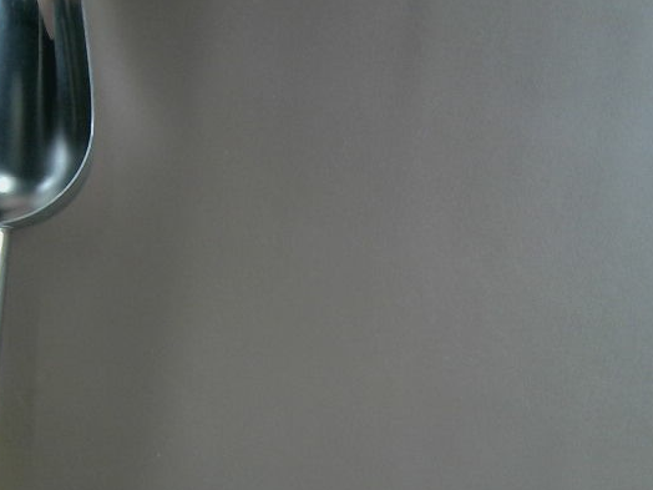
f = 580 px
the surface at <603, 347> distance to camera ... 357 mm.
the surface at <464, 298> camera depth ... 349 mm.
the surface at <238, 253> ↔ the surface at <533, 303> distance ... 182 mm.
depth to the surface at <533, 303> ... 352 mm.
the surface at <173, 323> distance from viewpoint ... 337 mm.
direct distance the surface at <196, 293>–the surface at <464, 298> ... 160 mm.
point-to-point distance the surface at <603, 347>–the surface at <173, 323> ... 263 mm.
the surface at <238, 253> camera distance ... 338 mm.
